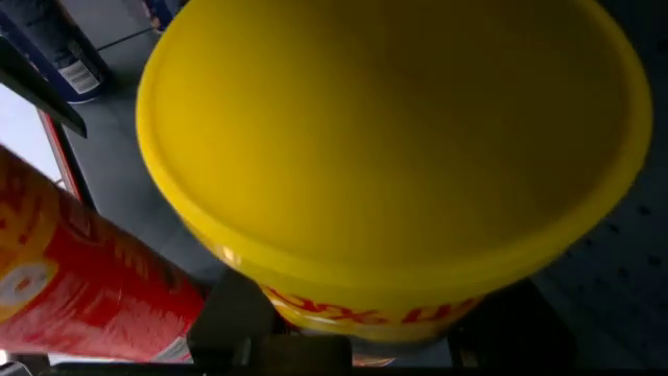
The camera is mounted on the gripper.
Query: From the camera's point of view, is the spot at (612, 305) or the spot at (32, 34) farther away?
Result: the spot at (32, 34)
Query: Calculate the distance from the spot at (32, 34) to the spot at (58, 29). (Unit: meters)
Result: around 0.022 m
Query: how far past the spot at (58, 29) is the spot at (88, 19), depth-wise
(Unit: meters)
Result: around 0.148 m
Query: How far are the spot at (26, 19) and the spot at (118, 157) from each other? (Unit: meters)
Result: around 0.144 m
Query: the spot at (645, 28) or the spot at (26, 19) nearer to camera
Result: the spot at (645, 28)
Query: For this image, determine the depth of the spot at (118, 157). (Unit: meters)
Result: around 0.358 m
